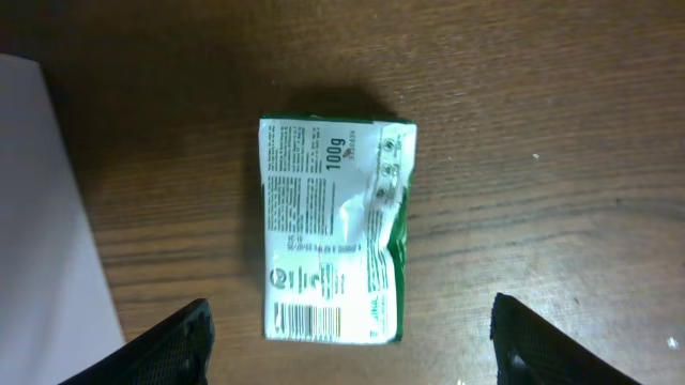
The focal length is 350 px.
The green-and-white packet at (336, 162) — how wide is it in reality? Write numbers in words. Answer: Five centimetres.
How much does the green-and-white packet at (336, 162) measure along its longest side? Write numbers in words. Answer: Eight centimetres.
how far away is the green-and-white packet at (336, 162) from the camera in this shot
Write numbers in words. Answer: Twelve centimetres.
